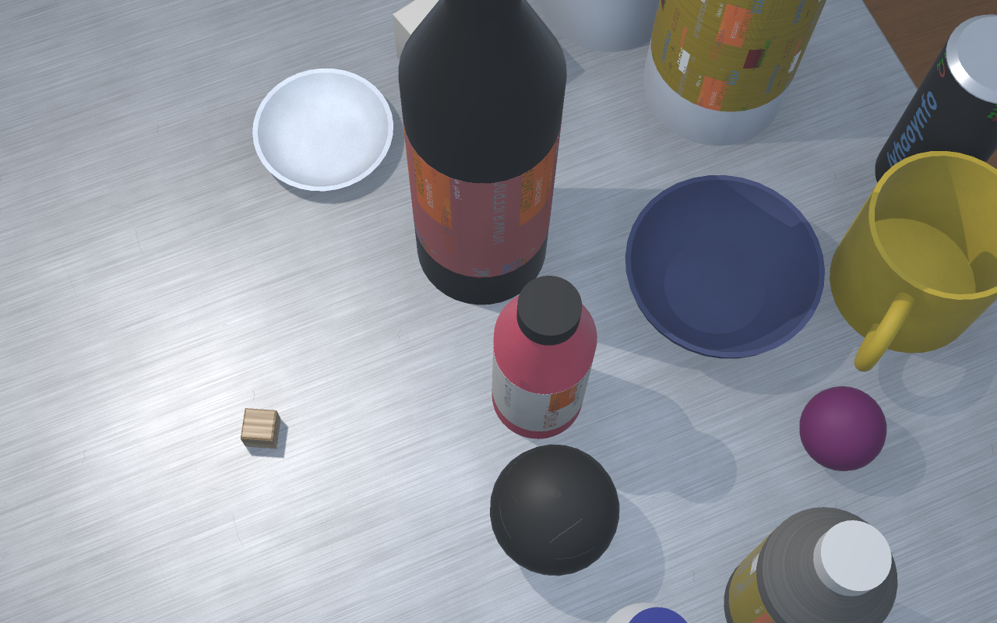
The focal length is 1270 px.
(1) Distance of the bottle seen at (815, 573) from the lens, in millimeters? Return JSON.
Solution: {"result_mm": 550}
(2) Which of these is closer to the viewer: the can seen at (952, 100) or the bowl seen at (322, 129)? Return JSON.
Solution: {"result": "can"}
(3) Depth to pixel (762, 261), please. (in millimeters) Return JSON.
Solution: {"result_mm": 735}
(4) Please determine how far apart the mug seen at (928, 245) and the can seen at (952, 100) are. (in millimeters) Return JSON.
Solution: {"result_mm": 117}
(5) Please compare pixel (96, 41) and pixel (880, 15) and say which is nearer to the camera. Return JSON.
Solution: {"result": "pixel (96, 41)"}
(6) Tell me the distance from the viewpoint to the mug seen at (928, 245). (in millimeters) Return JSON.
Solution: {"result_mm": 742}
